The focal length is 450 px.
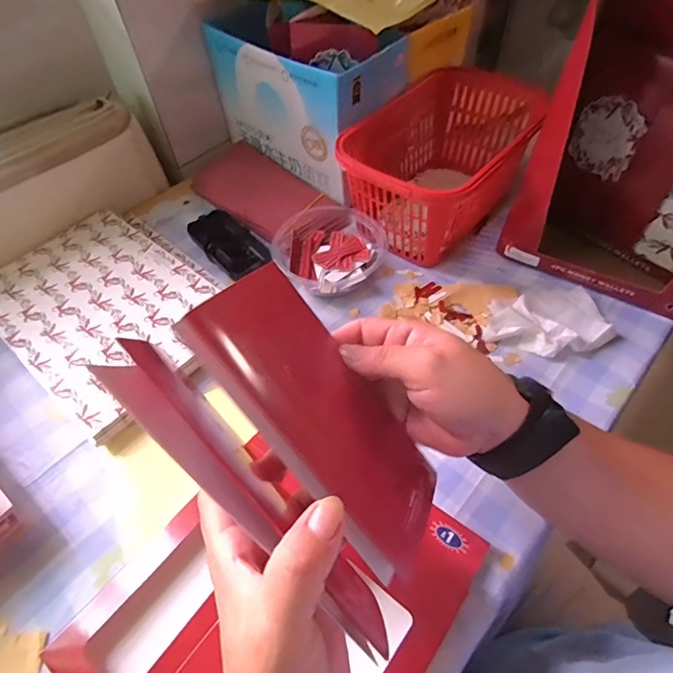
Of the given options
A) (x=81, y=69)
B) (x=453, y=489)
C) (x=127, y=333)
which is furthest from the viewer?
(x=81, y=69)

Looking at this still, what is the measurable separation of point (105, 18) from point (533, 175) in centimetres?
48.2

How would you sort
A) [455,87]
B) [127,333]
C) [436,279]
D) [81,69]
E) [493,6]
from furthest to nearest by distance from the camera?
[493,6] → [81,69] → [455,87] → [436,279] → [127,333]

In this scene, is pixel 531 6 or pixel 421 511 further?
pixel 531 6

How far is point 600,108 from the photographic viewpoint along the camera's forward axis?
0.401m

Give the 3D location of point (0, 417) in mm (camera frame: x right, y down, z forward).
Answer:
(-304, 73, 406)

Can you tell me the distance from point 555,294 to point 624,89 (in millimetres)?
194

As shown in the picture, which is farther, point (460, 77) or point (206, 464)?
point (460, 77)

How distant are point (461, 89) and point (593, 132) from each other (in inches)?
7.21

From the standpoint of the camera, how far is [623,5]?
1.187ft

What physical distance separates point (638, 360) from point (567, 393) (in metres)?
0.079

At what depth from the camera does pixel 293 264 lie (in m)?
0.468

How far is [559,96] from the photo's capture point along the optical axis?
35.5cm

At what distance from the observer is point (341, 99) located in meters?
0.447

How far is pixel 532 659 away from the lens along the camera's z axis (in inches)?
14.78

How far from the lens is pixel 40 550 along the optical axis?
1.122ft

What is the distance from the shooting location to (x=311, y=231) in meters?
0.494

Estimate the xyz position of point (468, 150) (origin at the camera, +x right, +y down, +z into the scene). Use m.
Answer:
(0.169, -0.239, 0.576)

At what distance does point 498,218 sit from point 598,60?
170mm

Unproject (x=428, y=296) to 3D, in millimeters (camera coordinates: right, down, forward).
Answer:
(95, -42, 466)

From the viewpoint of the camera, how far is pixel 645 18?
1.193ft

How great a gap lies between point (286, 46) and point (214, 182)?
18.5 cm

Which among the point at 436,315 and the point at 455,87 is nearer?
the point at 436,315
